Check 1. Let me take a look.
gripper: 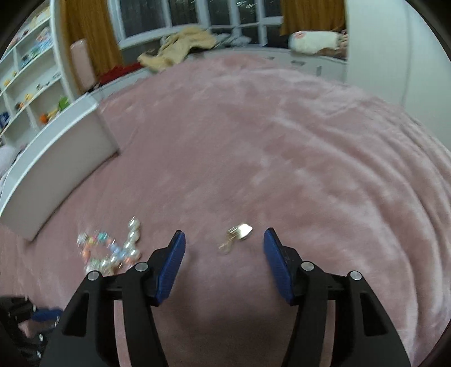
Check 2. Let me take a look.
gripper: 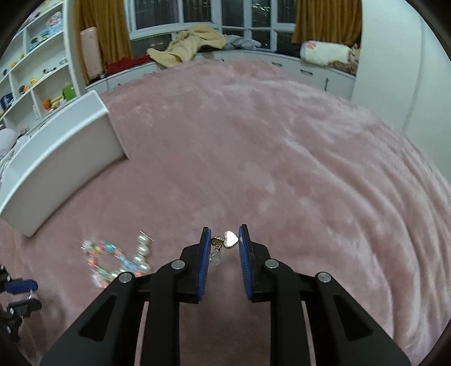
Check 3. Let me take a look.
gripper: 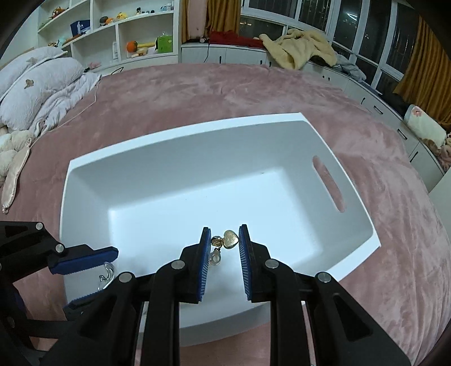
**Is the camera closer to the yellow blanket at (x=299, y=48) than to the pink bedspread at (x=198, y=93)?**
no

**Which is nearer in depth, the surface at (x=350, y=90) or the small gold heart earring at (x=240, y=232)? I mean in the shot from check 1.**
the small gold heart earring at (x=240, y=232)

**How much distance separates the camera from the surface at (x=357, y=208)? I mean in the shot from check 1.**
about 0.131 m

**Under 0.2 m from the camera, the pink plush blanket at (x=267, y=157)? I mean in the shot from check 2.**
no

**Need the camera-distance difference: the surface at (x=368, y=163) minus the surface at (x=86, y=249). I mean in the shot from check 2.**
about 0.065 m

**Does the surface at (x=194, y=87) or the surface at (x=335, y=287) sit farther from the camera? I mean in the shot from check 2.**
the surface at (x=194, y=87)

